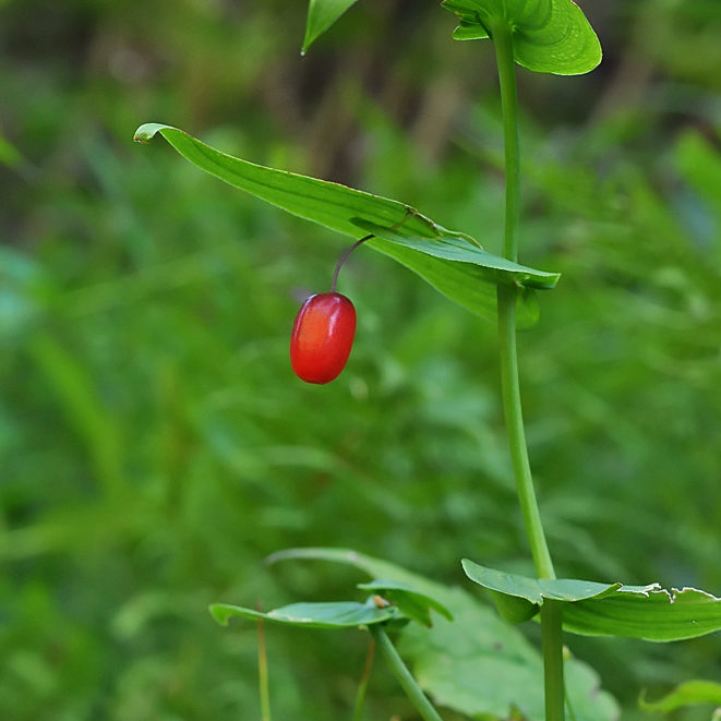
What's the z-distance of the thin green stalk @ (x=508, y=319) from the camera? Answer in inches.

Close to 8.5 inches.

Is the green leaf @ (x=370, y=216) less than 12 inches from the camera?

Yes.

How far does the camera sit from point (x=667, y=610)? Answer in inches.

Point (x=667, y=610) sits about 8.3 inches away.

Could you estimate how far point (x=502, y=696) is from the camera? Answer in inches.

Roughly 10.5 inches from the viewpoint.

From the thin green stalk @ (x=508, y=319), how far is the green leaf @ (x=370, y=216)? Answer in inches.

roughly 1.0 inches

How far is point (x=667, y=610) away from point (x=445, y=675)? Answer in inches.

Around 2.6 inches.

